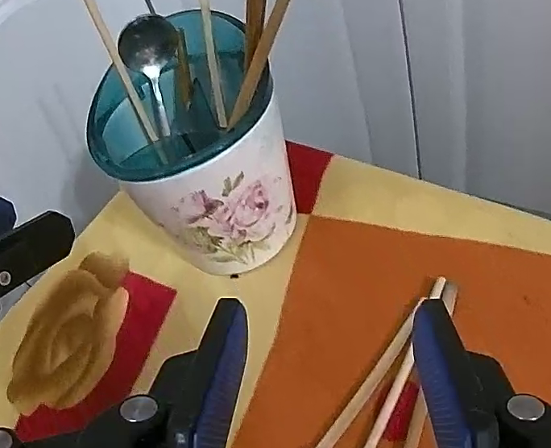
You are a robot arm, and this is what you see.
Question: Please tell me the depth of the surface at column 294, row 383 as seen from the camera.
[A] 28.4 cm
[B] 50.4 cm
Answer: A

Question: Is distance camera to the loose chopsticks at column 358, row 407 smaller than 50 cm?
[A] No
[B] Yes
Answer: B

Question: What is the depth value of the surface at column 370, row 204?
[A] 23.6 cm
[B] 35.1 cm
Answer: B

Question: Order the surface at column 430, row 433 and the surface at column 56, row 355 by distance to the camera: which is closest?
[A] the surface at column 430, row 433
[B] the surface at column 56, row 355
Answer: A

